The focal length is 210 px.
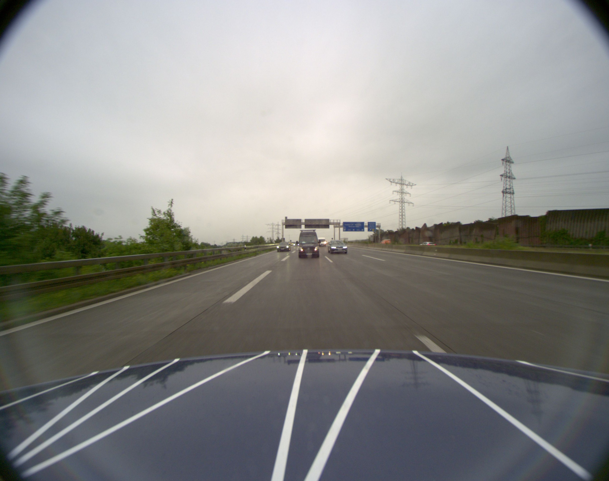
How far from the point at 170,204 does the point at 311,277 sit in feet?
55.3

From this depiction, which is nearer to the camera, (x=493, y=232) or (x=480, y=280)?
(x=480, y=280)

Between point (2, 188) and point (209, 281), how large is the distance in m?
8.78

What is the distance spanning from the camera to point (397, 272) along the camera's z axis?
10634 mm

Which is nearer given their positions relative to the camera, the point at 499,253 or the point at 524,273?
the point at 524,273

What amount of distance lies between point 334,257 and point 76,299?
688 inches

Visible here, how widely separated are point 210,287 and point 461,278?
10163 millimetres

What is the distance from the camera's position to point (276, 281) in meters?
8.88

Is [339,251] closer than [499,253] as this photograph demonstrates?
No

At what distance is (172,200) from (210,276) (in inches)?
500

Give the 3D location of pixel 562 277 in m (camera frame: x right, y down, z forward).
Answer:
(10.02, 1.36, 8.33)

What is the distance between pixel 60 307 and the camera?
5.41 m

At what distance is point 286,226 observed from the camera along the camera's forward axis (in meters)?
78.3

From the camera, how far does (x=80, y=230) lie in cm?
4098

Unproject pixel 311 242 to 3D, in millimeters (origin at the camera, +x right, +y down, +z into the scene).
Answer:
(639, -25, 23360)

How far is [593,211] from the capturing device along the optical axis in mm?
23632

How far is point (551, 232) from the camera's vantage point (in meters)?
27.6

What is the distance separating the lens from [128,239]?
56.6ft

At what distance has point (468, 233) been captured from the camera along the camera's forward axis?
42.4 meters

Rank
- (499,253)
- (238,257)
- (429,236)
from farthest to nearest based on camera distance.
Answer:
1. (429,236)
2. (238,257)
3. (499,253)

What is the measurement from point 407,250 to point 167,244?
21668 mm

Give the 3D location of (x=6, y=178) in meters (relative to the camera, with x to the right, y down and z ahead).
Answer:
(-12.05, -2.57, 8.61)

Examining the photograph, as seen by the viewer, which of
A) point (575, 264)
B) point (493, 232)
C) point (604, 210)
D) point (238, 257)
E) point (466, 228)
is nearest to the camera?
point (575, 264)
